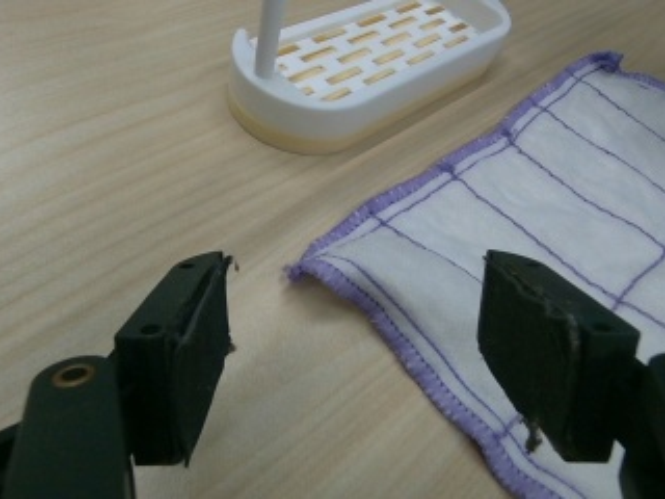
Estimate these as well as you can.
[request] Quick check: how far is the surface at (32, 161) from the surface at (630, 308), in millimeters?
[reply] Roughly 234mm.
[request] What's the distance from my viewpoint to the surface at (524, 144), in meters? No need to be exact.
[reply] It's roughly 0.23m from the lens.
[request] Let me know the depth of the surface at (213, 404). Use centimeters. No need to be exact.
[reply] Estimated at 13cm.
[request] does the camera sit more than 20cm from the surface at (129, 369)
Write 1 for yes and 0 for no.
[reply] 0
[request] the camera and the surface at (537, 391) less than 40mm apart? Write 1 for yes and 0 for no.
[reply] 0
